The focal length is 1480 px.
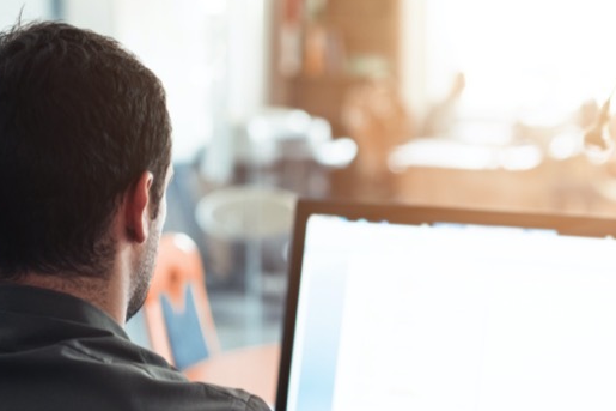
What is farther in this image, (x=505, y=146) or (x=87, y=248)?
(x=505, y=146)

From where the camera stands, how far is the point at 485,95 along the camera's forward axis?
12.0m

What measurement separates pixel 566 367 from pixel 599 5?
10.3m

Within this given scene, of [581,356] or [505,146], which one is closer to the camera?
[581,356]

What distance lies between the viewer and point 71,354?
1.14m

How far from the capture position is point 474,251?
1793 millimetres

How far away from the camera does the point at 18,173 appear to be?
3.84 ft

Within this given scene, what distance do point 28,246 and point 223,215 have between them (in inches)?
210

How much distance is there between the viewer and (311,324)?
1.86m

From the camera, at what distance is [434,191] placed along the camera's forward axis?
26.3 feet

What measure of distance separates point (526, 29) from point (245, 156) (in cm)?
484

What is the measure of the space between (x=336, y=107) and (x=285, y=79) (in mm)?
470

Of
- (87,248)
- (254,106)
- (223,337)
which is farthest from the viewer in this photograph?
(254,106)

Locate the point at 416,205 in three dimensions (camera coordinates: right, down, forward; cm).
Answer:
(13, 0, 183)

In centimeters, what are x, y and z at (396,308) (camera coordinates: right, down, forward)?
(11, 13, 182)

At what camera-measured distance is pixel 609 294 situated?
5.67 ft

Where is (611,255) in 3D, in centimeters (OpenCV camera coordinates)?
(36, 6, 173)

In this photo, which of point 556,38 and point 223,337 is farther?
point 556,38

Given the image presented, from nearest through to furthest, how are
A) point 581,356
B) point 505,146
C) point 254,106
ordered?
point 581,356, point 505,146, point 254,106

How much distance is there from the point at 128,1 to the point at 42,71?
4.91m

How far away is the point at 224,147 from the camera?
687 centimetres

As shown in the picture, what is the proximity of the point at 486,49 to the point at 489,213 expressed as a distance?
33.6ft

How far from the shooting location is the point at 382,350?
5.98 feet
